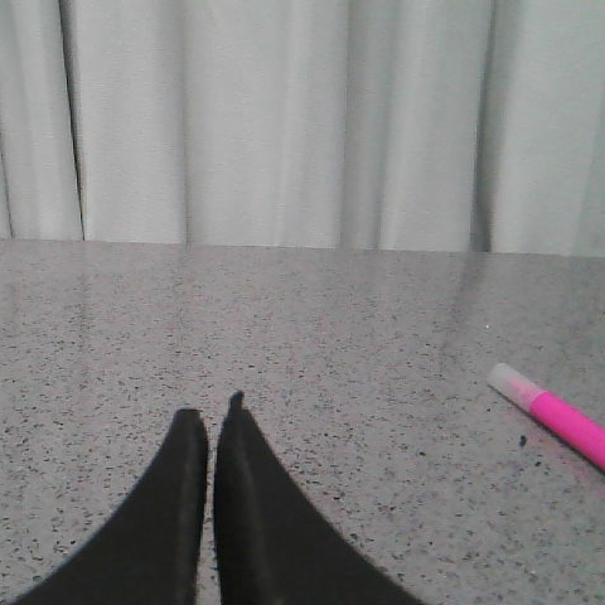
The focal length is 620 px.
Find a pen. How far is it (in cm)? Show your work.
Pixel: (596, 444)
Edge pixels: (551, 430), (570, 405)
Size in pixels = sqrt((570 - 551)^2 + (430 - 405)^2) = 31 px
Actual size: about 1.6 cm
Distance = focal length * actual size / size in pixels = 620 * 1.6 / 31 = 32.0 cm
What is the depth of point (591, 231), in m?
0.633
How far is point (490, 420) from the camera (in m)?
0.332
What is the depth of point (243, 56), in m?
0.607
